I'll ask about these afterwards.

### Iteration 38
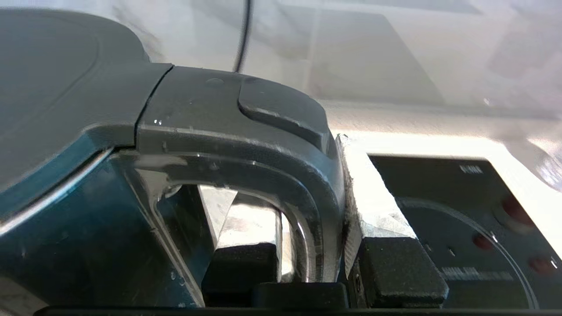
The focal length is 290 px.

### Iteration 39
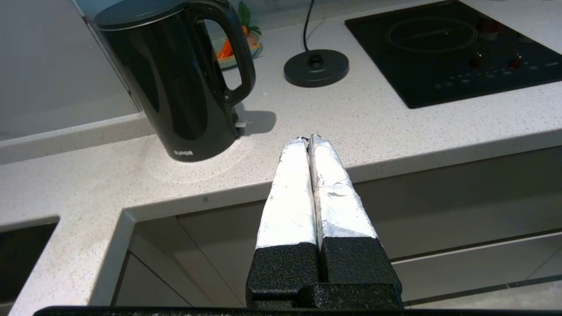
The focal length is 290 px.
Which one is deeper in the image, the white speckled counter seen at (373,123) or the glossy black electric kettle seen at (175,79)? white speckled counter
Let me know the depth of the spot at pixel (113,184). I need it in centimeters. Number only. 46.1
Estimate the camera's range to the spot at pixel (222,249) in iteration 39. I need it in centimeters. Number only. 55.2
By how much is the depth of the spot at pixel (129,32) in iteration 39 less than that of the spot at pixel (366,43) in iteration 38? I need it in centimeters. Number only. 6.2
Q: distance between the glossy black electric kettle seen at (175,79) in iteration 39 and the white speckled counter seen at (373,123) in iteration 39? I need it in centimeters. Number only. 30.3
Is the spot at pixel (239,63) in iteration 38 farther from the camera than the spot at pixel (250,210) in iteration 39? No.
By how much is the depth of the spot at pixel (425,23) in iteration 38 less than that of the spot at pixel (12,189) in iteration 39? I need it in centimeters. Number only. 14.1
